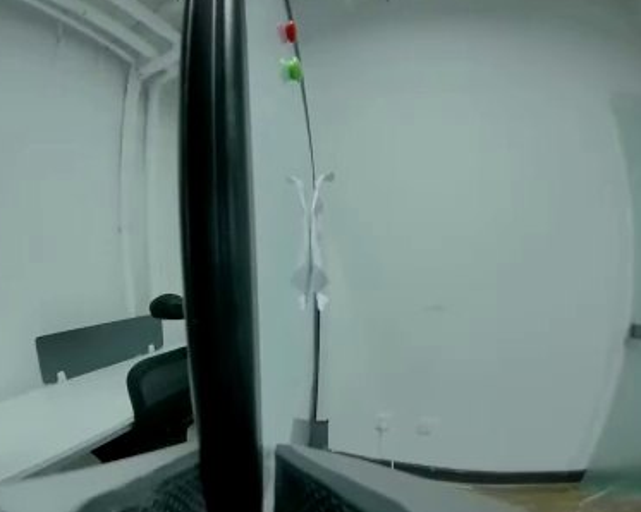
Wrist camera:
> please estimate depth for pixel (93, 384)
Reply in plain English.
About 0.82 m from the camera.
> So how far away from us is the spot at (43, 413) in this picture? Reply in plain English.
Maybe 0.50 m.
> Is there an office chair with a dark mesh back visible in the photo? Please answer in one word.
Yes
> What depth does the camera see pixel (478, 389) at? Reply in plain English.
Roughly 1.31 m from the viewpoint.
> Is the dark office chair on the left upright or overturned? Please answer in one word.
Upright
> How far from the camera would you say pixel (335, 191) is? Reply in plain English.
I'd estimate 1.58 m.
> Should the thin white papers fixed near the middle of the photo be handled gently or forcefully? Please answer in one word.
Gently
